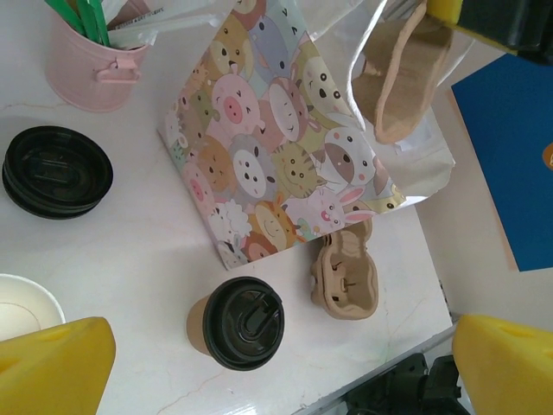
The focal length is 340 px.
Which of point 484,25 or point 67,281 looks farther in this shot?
point 67,281

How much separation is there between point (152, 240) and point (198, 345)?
130mm

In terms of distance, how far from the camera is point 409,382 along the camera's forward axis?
0.49 metres

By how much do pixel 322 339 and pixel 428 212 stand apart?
1.513 feet

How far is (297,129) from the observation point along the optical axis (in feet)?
0.92

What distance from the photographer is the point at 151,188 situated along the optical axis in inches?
16.44

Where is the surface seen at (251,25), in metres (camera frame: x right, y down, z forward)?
(-0.021, -0.149, 0.277)

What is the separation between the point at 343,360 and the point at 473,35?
1.472 ft

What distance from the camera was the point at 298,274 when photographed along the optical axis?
19.90 inches

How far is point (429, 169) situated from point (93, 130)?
0.37 meters

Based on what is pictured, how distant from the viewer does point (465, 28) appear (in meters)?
0.20

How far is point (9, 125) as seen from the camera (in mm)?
350

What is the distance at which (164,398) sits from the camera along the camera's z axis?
0.35 m

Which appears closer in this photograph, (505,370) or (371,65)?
(505,370)

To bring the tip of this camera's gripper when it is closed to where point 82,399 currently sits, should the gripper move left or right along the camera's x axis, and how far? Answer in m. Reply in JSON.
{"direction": "left", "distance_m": 0.049}

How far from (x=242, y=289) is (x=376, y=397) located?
33.0cm

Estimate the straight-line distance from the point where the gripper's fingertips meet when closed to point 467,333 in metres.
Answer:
0.05

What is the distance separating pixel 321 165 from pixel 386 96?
2.82 inches

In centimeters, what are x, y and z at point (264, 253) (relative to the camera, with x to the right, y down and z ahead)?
(-1.3, 5.1, 37.3)

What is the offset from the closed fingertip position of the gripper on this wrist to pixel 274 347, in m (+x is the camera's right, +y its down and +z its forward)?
(-0.004, 0.102, 0.235)

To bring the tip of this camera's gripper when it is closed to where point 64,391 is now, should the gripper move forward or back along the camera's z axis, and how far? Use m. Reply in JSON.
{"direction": "back", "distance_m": 0.019}

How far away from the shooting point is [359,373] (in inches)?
20.24

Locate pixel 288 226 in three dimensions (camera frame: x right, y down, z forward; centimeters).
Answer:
(1.1, 1.9, 32.9)

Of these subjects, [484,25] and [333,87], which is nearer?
[484,25]

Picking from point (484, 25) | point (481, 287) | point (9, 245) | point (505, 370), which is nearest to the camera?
point (505, 370)

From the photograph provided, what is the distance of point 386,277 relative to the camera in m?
0.62

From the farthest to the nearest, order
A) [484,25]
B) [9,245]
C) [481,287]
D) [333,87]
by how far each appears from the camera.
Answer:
[481,287]
[9,245]
[333,87]
[484,25]
